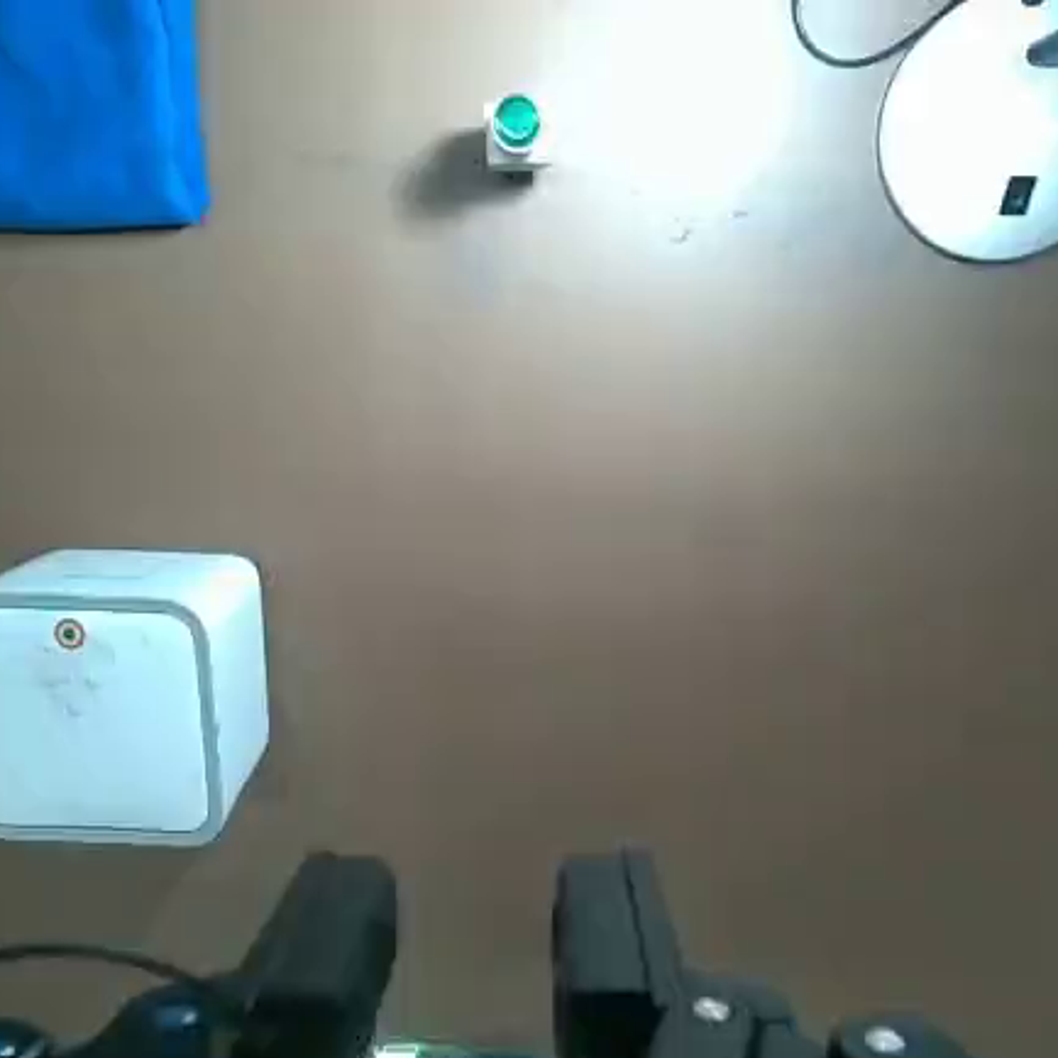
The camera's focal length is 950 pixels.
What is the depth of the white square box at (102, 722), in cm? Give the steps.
Real size ≈ 17.3 cm
Endpoints: (102, 550), (102, 844)
Size in pixels = 844 - 550 = 294 px
Depth = focal length · real size / size in pixels = 950 · 17.3 / 294 = 55.9 cm
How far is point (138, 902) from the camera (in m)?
0.689
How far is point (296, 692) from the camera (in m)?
0.637
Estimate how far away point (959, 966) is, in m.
0.698
